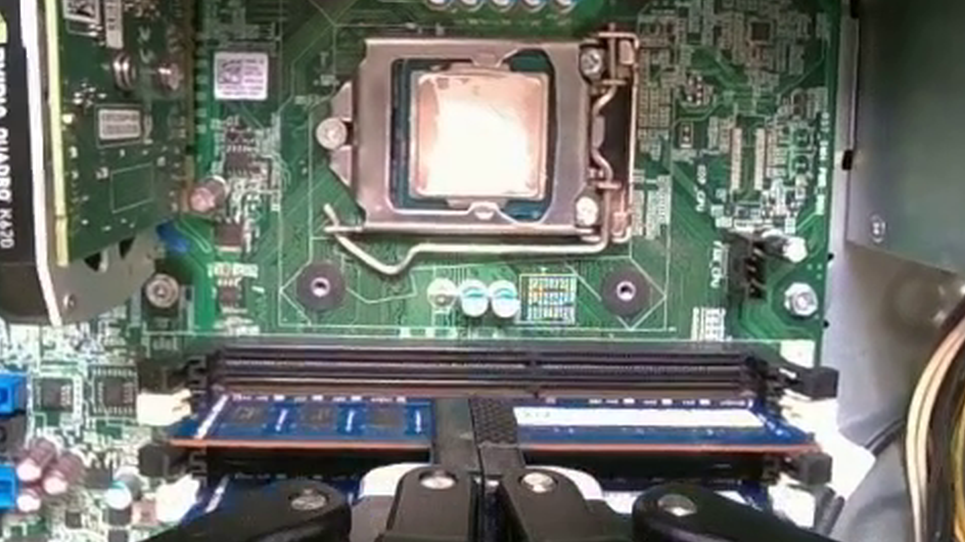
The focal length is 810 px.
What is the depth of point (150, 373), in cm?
18.4
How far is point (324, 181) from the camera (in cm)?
19.8
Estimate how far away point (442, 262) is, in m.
0.200
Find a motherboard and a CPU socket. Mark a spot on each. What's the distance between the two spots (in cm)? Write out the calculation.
Motherboard: pixel (364, 11), depth ≈ 19.5 cm
CPU socket: pixel (454, 138), depth ≈ 19.3 cm
Gap across the image ≈ 3.7 cm
Depth gap = 19.5 - 19.3 = 0.2 cm
Distance = √(gap across the image² + depth gap²) = √(3.7² + 0.2²) = 3.7 cm
